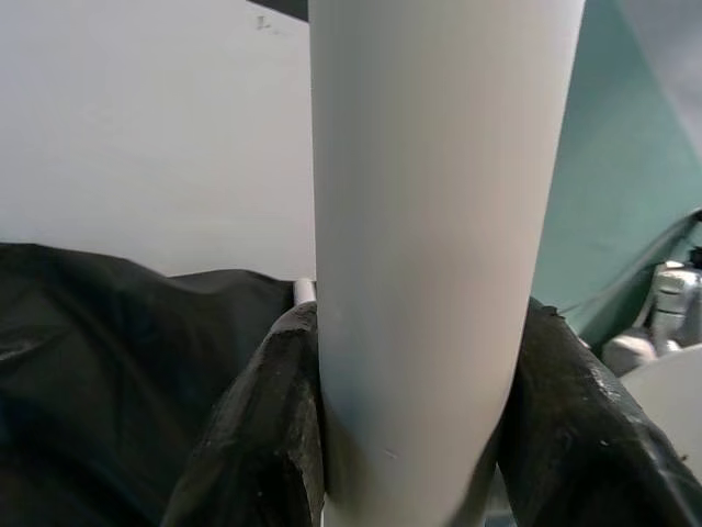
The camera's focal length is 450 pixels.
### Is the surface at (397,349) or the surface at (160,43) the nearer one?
surface at (397,349)

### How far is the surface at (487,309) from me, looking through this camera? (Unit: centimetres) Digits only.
6.0

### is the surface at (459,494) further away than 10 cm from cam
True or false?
False.

